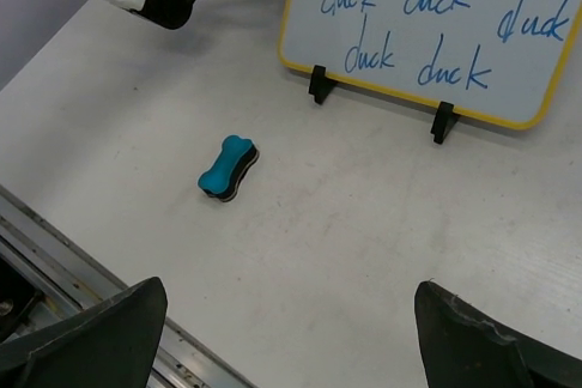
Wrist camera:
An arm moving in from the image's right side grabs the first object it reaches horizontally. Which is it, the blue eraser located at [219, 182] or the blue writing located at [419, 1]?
The blue writing
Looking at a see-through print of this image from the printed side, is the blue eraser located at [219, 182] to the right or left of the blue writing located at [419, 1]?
Left
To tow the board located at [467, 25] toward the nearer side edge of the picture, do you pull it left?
No
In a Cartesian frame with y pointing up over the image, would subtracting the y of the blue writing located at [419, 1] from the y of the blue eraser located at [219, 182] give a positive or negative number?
Negative
